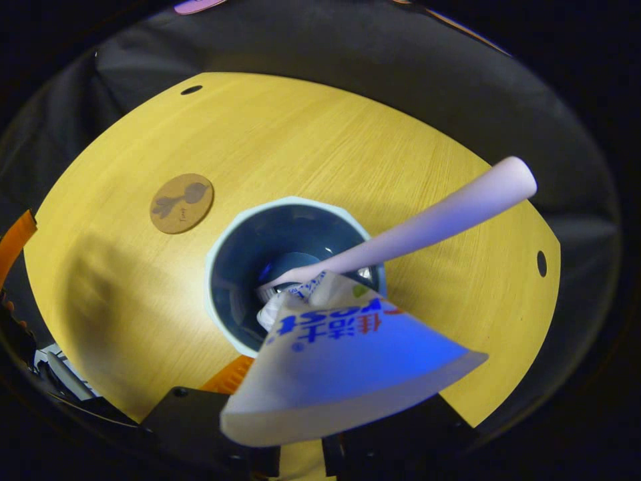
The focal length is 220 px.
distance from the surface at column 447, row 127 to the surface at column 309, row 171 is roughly 309 mm
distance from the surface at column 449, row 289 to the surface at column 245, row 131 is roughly 349 mm
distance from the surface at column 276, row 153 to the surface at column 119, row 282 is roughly 271 mm
